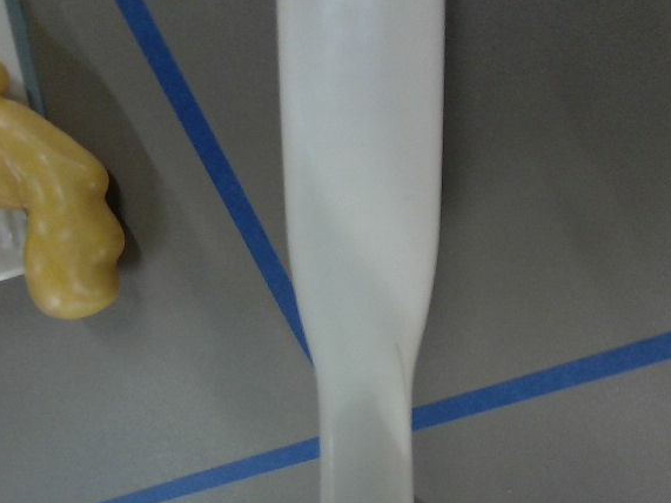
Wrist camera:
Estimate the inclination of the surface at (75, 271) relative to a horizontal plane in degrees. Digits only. 25
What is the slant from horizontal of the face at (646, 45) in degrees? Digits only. 0
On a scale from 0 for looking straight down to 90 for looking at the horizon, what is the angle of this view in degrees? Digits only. 22
